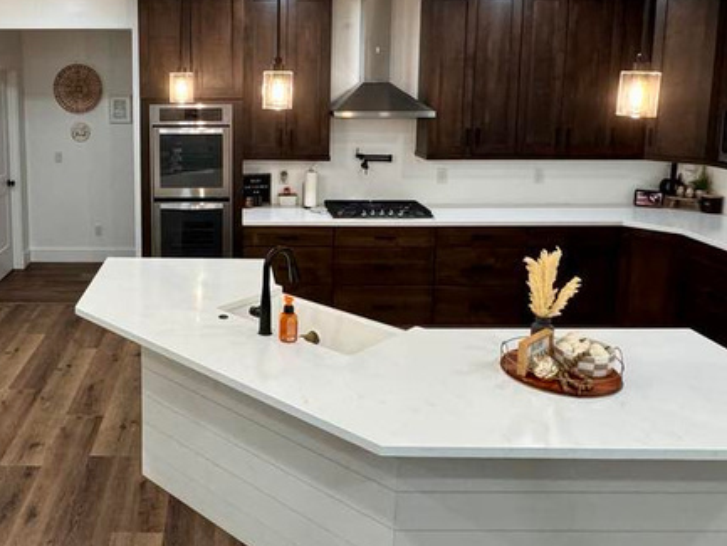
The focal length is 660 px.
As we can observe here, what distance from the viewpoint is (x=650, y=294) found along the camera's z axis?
17.5 ft

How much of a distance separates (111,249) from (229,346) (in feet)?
15.1

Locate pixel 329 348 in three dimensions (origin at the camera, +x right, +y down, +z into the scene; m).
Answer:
(-0.18, 0.30, 2.95)

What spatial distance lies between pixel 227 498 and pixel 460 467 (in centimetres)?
107

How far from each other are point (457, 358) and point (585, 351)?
432mm

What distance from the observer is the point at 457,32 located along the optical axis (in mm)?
5020

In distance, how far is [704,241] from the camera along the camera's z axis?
192 inches

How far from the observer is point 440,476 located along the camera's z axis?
2.43 m

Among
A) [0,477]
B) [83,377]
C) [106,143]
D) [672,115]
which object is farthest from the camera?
[106,143]

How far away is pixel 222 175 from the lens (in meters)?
4.78

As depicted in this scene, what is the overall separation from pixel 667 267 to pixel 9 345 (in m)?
4.70

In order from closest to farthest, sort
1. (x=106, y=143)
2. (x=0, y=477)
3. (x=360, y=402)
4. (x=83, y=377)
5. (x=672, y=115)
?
1. (x=360, y=402)
2. (x=0, y=477)
3. (x=83, y=377)
4. (x=672, y=115)
5. (x=106, y=143)

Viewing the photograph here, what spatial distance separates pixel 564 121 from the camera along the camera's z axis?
17.6ft

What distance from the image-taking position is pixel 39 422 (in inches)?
144

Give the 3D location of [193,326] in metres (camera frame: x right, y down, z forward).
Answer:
(-0.74, 0.22, 2.80)

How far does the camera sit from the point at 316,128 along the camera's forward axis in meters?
5.07

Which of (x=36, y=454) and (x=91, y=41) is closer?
(x=36, y=454)

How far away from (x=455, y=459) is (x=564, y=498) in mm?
425

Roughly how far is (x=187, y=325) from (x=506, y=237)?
3.04m

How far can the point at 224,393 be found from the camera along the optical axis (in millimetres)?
2780

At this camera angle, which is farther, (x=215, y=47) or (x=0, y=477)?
(x=215, y=47)

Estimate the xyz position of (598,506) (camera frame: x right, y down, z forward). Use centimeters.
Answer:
(71, 73, 258)

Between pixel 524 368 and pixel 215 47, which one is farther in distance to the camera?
pixel 215 47
